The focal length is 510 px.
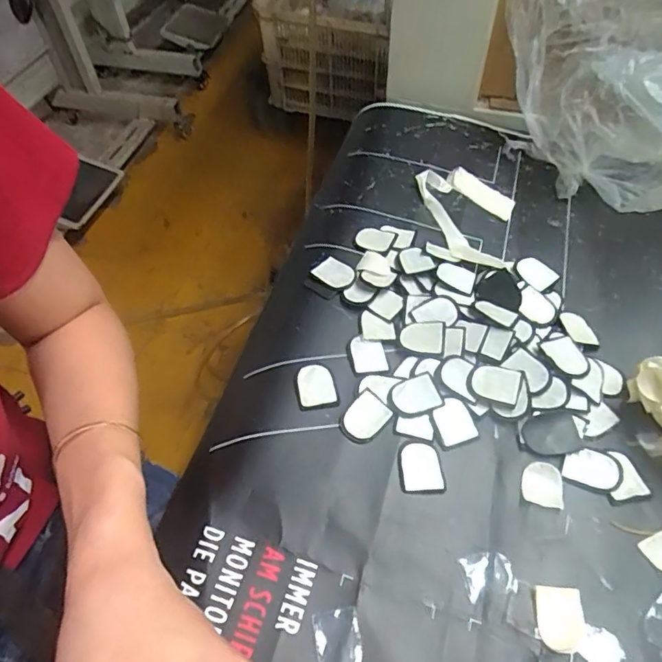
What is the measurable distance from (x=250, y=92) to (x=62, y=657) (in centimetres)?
179.0

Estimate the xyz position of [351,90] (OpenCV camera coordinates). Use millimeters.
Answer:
(53, -634, 1351)

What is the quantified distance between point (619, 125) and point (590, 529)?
1.074 ft

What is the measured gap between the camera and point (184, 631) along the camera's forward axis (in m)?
0.20

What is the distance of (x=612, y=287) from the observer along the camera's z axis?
0.41 metres

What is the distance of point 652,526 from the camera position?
29.7 cm

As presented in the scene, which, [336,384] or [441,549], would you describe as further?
[336,384]

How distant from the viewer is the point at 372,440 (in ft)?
1.09

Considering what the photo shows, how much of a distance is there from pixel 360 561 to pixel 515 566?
0.286 feet

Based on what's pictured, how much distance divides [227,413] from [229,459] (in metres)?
0.03

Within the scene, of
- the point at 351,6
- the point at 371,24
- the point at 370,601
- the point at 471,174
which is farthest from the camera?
the point at 351,6

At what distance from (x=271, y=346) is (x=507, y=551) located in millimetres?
201

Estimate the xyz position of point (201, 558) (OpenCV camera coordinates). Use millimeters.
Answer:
(-73, 128, 288)

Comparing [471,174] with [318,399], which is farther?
[471,174]

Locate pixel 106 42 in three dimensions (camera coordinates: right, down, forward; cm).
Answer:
(-77.6, -99.7, 177.0)

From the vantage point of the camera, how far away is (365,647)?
0.27 meters

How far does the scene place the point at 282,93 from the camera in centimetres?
146.3

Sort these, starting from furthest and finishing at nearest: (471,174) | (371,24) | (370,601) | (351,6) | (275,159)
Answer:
(275,159) → (351,6) → (371,24) → (471,174) → (370,601)

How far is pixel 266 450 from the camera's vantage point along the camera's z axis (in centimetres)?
32.8

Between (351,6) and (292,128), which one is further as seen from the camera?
(292,128)

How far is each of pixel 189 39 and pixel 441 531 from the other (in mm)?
2010

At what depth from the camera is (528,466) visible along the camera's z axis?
31.8 cm

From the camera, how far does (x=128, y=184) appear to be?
4.977ft
